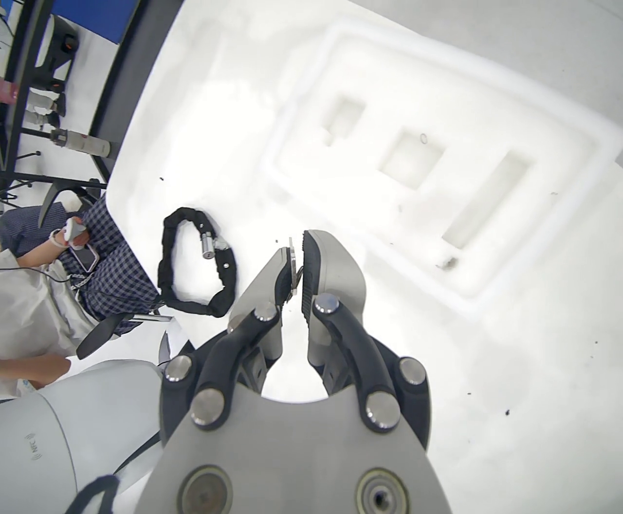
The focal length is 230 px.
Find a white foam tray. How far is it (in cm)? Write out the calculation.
Location: (450, 163)
Endpoints: (377, 255), (490, 62)
Size in pixels = √((490 − 377)² + (255 − 62)²) = 224 px
Physical size ≈ 20.9 cm
Depth = focal length × physical size ÷ size in pixels = 230 × 20.9 ÷ 224 = 21.5 cm
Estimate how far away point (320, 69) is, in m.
0.283
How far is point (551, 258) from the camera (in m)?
0.211
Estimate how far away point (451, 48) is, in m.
0.205
